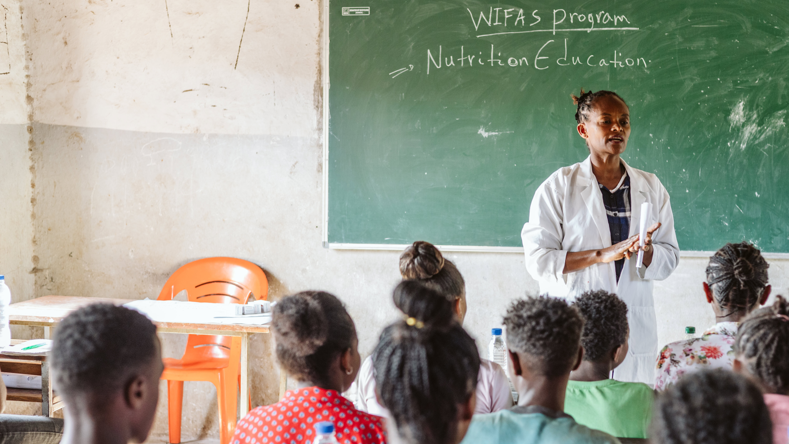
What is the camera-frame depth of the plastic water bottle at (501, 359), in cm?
318.2
